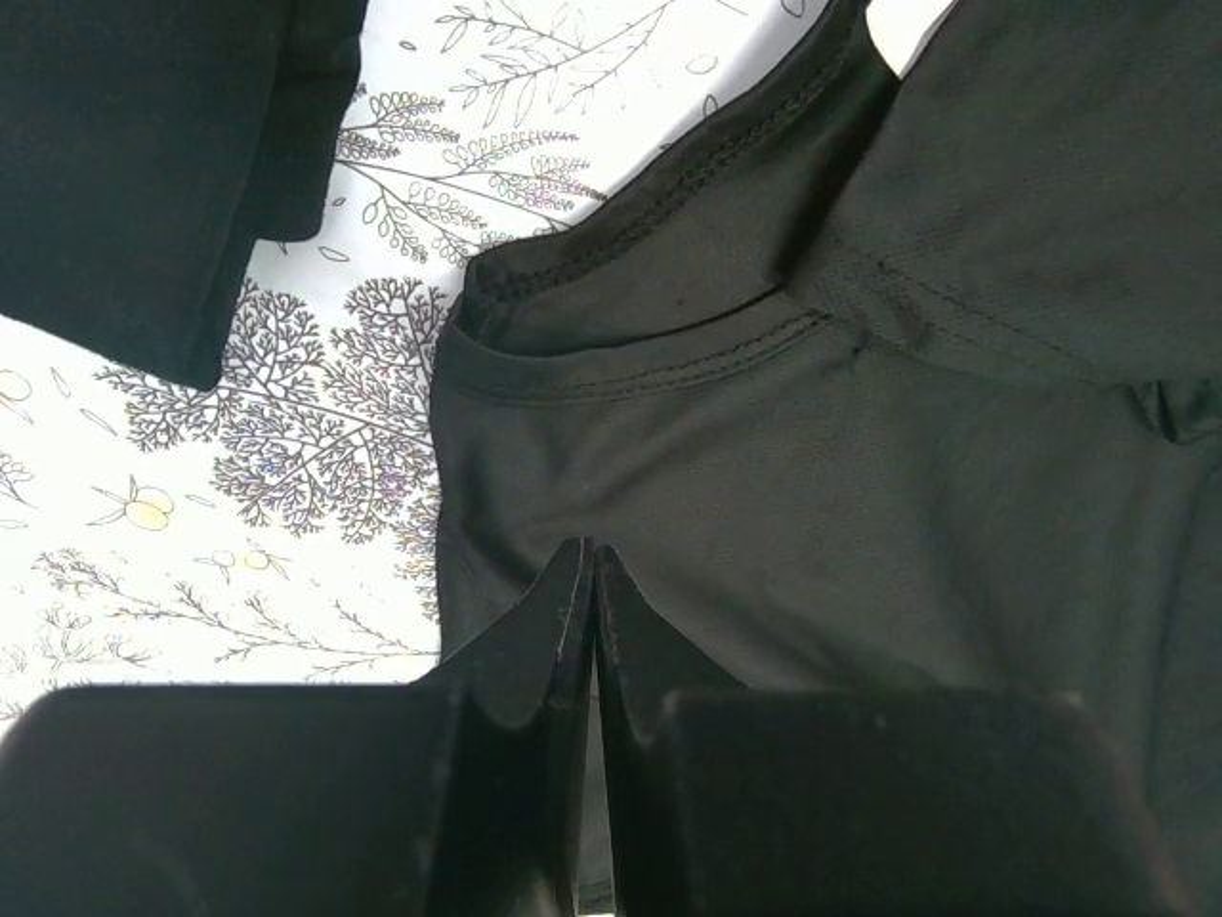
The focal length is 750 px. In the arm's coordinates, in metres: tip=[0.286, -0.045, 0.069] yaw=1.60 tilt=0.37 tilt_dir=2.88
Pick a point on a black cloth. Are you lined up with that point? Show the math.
Black cloth: pixel (871, 367)
Going straight down, the gripper lands at: (570, 438)
Error right in the picture ≈ 0.077 m
Error up in the picture ≈ 0.017 m
Picture right, in the arm's axes = (cos(yaw), sin(yaw)) = (cos(1.60), sin(1.60)) = (-0.029, 1.000)
Picture up, in the arm's axes = (-sin(yaw), cos(yaw)) = (-1.000, -0.029)
Move = error right * picture right + error up * picture up = 0.077 * (-0.029, 1.000) + 0.017 * (-1.000, -0.029) = (-0.019, 0.077) m
Target = tip + move = (0.286, -0.045) + (-0.019, 0.077) = (0.267, 0.032) m
Length of the move = sqrt((-0.019)^2 + 0.077^2) = 0.079 m
Lined up (within 0.02 m)? 0.079 >= 0.02, so no
